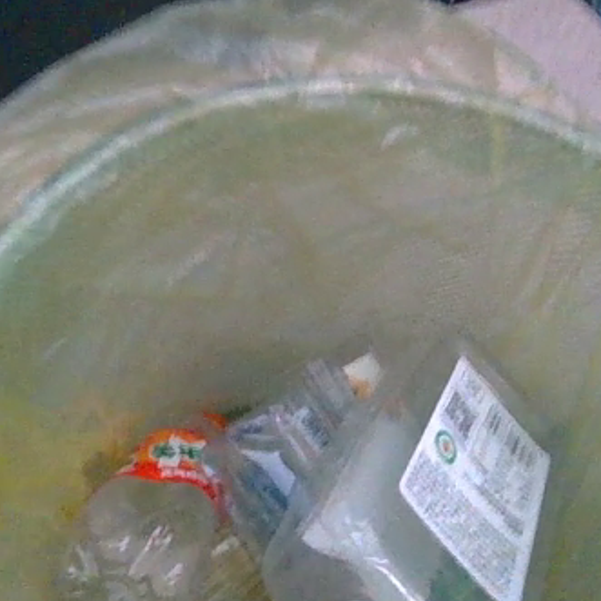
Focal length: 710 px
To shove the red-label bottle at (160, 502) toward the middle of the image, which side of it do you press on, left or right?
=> left
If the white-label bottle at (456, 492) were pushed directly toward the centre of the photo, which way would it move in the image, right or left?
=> left
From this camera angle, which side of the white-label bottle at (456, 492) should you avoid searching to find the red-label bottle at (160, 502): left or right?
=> right
